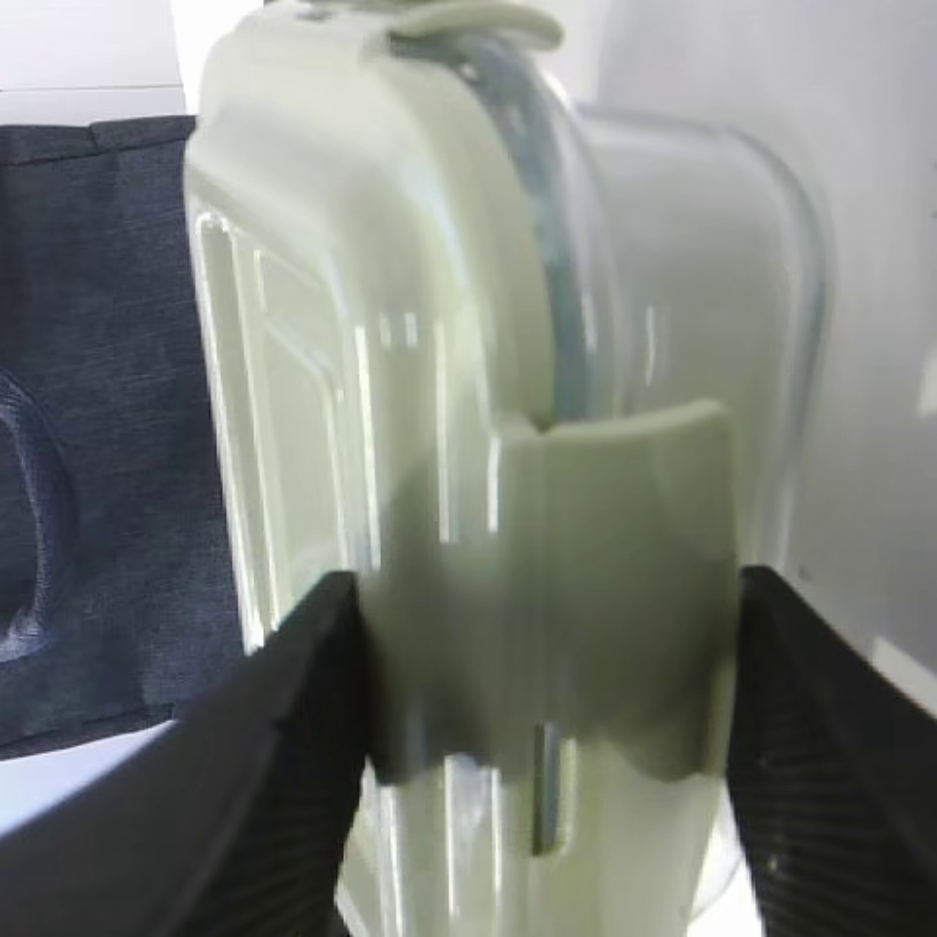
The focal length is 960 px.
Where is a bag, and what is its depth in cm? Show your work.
Location: (84, 610)
Opposite edges: (83, 129), (83, 740)
Span in the image = 740 − 129 = 611 px
Real span ≈ 22.8 cm
Distance from the camera = focal length × real span / span in the image = 960 × 22.8 / 611 = 35.8 cm
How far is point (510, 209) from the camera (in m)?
0.083
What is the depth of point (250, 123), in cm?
11.7
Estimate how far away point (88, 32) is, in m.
1.085
